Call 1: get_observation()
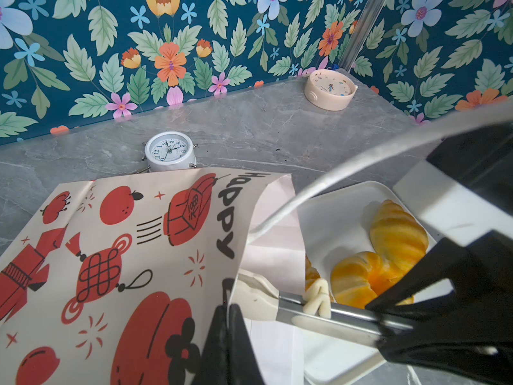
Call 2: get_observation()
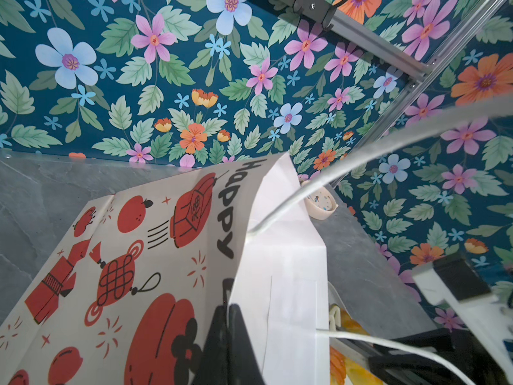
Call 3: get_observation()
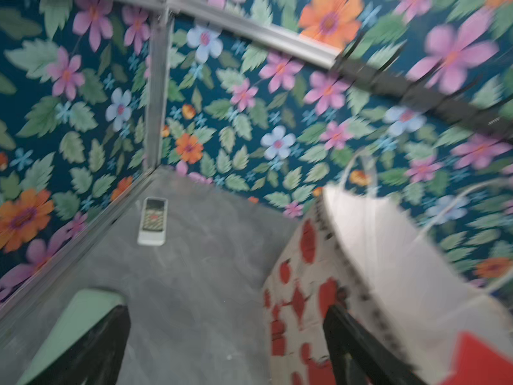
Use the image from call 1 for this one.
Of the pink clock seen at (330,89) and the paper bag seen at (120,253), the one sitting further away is the pink clock.
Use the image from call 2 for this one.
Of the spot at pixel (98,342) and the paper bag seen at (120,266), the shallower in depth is the spot at pixel (98,342).
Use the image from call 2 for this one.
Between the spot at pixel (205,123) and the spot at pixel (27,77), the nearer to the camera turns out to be the spot at pixel (27,77).
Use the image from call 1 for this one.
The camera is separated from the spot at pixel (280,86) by 618 mm.
